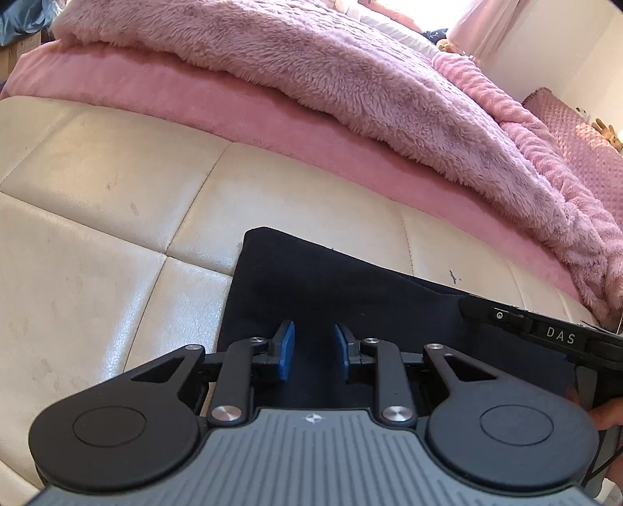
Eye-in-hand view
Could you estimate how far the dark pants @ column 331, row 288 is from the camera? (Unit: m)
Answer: 0.183
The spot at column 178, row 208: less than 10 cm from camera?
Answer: No
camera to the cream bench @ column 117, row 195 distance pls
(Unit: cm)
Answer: 18.6
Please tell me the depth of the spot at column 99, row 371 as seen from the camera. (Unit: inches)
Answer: 4.6
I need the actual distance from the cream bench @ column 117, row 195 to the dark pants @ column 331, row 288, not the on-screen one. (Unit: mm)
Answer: 179
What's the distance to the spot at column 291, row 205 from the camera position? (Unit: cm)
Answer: 24.7
